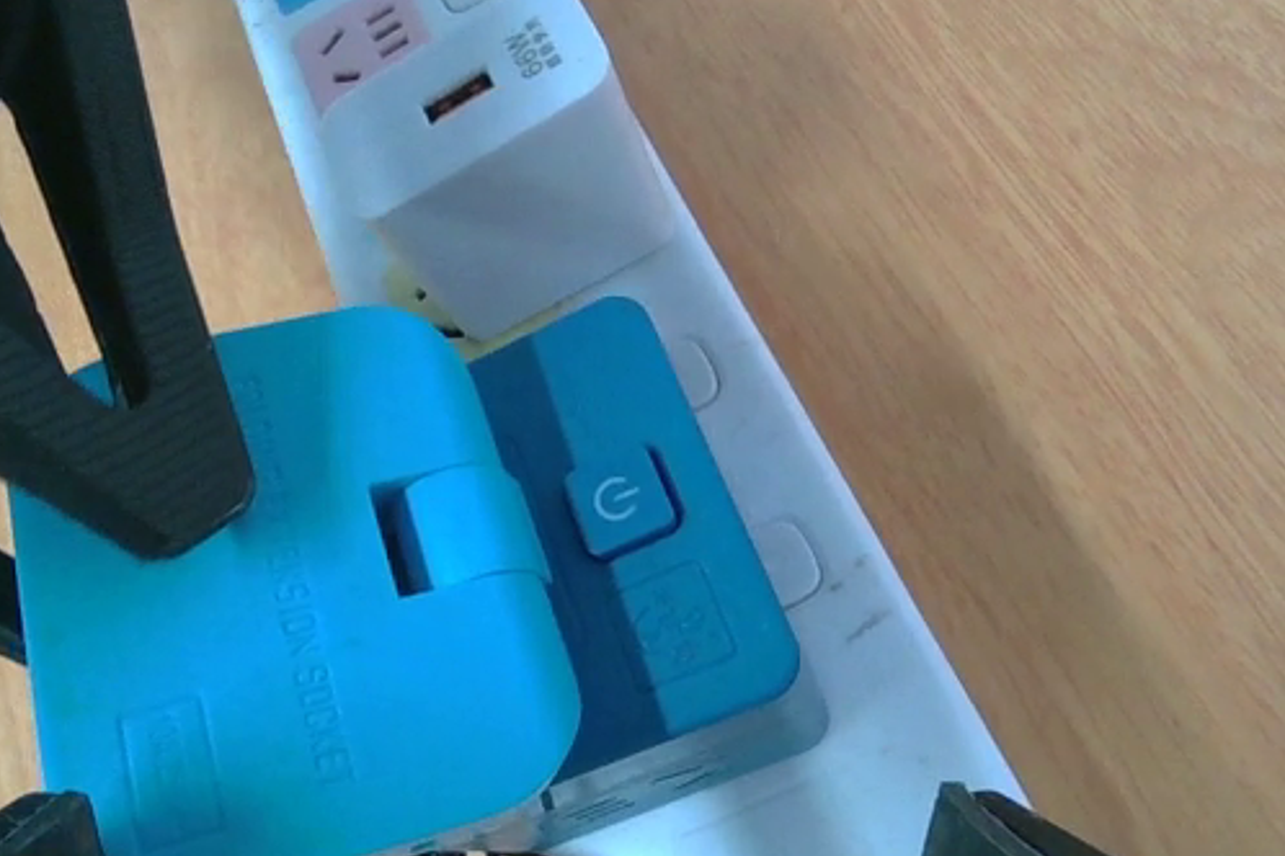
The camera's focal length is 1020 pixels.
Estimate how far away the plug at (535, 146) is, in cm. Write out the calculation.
Real size ~ 4.6 cm
Opposite edges: (380, 236), (622, 97)
Size in the image = sqrt((622 - 380)**2 + (236 - 97)**2) = 279 px
Distance = focal length * real size / size in the image = 1020 * 4.6 / 279 = 16.8 cm
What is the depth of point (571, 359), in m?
0.14
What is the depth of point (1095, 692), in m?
0.18
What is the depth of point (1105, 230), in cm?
20.8
